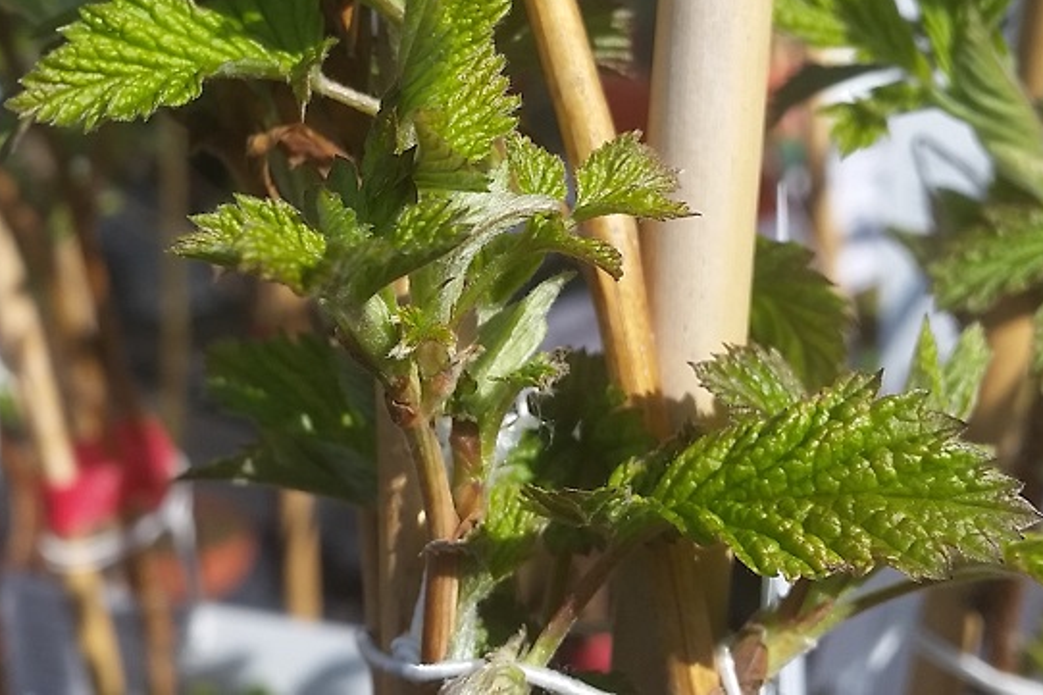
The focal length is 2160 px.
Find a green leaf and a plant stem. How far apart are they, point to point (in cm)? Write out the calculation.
Green leaf: pixel (841, 486), depth ≈ 22.9 cm
Plant stem: pixel (439, 532), depth ≈ 23.8 cm
Gap across the image ≈ 4.3 cm
Depth gap = 23.8 - 22.9 = 0.9 cm
Distance = √(gap across the image² + depth gap²) = √(4.3² + 0.9²) = 4.4 cm
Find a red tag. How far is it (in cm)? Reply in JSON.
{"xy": [112, 480], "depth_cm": 51.7}
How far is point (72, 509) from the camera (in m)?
0.51
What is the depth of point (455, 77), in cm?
21.9
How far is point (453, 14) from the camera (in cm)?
21.8
